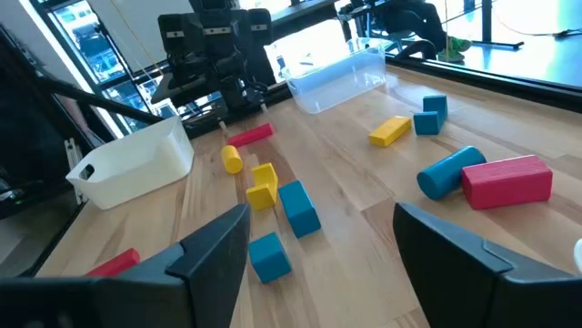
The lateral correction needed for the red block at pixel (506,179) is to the right.
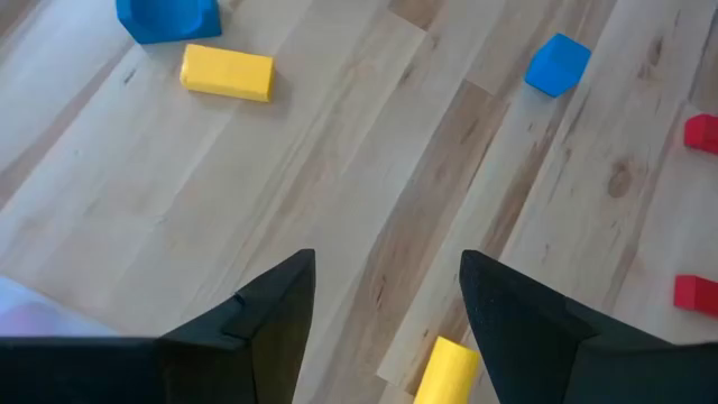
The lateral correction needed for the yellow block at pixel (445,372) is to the right.
